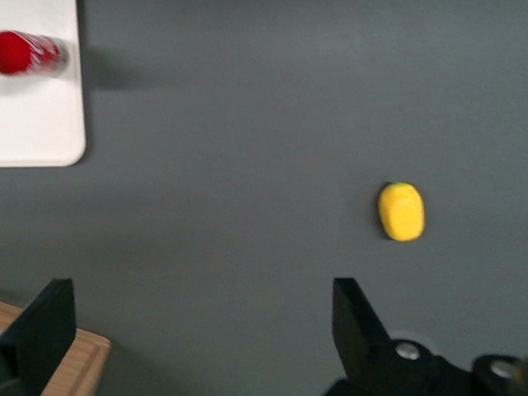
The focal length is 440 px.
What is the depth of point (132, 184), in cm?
60.5
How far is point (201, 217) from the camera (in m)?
0.611
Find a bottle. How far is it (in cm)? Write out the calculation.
Location: (9, 52)
Endpoints: (8, 31), (8, 74)
Size in the image = 74 - 31 = 43 px
True size: about 4.5 cm
Distance from the camera = focal length * true size / size in the image = 440 * 4.5 / 43 = 46.0 cm
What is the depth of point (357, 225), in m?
0.611
